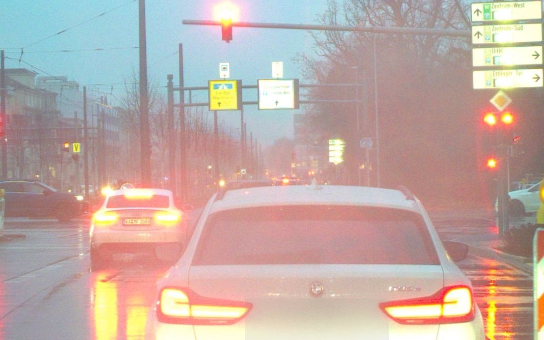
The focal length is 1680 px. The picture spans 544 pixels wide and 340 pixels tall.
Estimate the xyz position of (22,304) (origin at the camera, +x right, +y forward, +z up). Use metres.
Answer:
(-1.16, 7.85, -0.62)

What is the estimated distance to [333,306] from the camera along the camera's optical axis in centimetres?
799

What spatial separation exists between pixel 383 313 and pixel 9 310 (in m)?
1.76

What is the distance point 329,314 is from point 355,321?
0.12 metres

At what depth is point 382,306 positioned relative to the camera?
798cm

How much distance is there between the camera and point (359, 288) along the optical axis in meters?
8.01

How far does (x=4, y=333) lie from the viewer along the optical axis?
801cm

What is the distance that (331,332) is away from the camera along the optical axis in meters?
7.97

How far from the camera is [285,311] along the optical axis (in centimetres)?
800

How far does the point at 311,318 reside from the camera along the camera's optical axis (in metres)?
8.01

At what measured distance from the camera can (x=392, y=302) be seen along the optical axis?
7.98 meters

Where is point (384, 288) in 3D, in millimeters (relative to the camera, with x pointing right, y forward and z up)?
(535, 8003, -561)

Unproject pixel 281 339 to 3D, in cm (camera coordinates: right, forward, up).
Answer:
(5, 798, -80)

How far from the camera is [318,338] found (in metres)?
7.98
